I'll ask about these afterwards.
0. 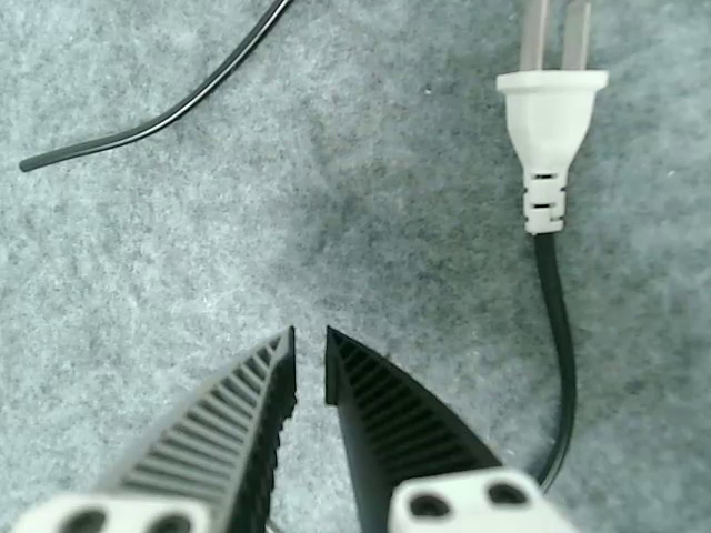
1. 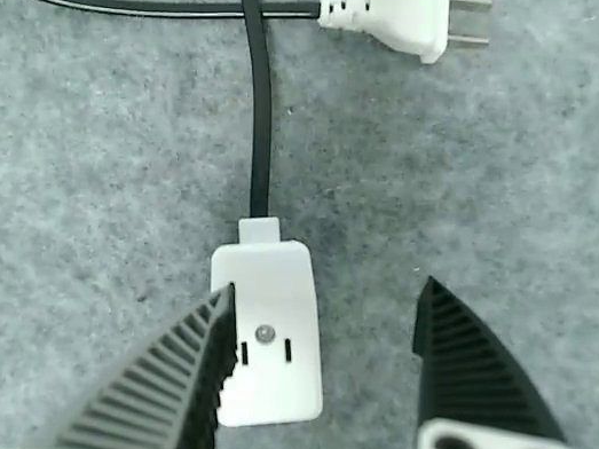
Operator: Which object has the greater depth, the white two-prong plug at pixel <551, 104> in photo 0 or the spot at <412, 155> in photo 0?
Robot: Seen from the camera, of the white two-prong plug at pixel <551, 104> in photo 0 and the spot at <412, 155> in photo 0 the further one is the spot at <412, 155> in photo 0.
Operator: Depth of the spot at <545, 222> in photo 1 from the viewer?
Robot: The camera is separated from the spot at <545, 222> in photo 1 by 17.1cm.
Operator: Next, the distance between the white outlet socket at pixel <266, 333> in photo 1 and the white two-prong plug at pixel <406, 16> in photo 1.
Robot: The actual distance between the white outlet socket at pixel <266, 333> in photo 1 and the white two-prong plug at pixel <406, 16> in photo 1 is close to 10.2cm.
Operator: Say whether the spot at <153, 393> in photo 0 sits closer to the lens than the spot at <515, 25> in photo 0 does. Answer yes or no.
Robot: No
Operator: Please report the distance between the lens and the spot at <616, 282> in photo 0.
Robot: In camera coordinates, the spot at <616, 282> in photo 0 has a depth of 12.7cm.
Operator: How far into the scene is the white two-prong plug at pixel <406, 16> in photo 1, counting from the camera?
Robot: The distance from the camera to the white two-prong plug at pixel <406, 16> in photo 1 comes out to 15.4cm.
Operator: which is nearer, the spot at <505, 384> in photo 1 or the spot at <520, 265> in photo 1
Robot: In the comparison between the spot at <505, 384> in photo 1 and the spot at <520, 265> in photo 1, the closer to the camera is the spot at <505, 384> in photo 1.
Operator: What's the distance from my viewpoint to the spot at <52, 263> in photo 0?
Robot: The spot at <52, 263> in photo 0 has a depth from the camera of 17.7cm.
